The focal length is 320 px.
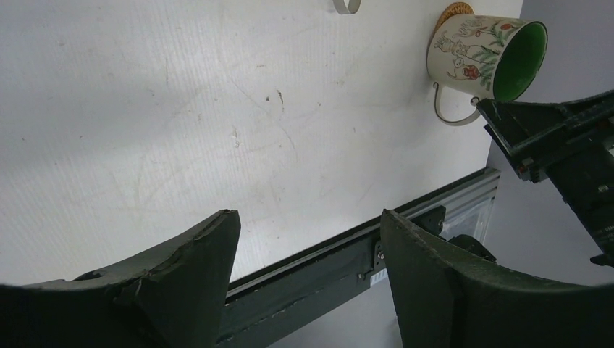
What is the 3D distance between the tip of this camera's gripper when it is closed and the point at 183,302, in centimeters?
7.2

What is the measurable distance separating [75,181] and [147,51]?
0.442 feet

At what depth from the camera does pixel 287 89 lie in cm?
36.4

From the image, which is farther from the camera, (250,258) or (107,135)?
(250,258)

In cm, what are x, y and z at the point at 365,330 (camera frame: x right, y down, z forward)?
(11.6, 32.7, 67.2)

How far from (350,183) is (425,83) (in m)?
0.20

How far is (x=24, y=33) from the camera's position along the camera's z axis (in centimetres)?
23.1

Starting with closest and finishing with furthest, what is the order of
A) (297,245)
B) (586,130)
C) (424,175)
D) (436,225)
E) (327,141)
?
(586,130) < (327,141) < (297,245) < (424,175) < (436,225)

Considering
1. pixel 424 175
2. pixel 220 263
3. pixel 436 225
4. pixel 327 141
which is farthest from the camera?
pixel 436 225

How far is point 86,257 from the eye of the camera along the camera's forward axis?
0.31 m

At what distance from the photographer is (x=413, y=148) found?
1.734 feet

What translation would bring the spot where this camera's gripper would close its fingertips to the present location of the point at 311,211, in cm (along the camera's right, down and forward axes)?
(0.2, 3.0, 30.7)

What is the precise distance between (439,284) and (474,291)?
18mm

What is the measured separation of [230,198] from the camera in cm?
37.7

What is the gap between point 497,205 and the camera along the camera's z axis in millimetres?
781

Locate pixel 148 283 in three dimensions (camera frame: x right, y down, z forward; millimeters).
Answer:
(-37, 24, 70)

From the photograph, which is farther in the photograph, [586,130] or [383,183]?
[383,183]

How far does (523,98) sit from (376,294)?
1.629ft

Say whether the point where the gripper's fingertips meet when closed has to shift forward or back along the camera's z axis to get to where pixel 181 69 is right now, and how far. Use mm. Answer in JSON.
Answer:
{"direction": "forward", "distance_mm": 147}

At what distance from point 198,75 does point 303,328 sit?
17.70 inches

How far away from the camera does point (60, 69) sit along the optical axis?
249mm

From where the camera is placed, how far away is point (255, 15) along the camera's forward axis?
31.4cm

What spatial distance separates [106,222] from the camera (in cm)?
31.1

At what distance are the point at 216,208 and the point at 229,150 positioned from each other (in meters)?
0.07

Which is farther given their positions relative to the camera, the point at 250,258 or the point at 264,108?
the point at 250,258

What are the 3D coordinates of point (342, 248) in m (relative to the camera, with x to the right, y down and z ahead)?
(0.053, 0.118, 0.529)

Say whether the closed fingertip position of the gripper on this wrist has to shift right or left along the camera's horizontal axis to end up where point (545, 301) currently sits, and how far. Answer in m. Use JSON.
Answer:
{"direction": "right", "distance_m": 0.035}
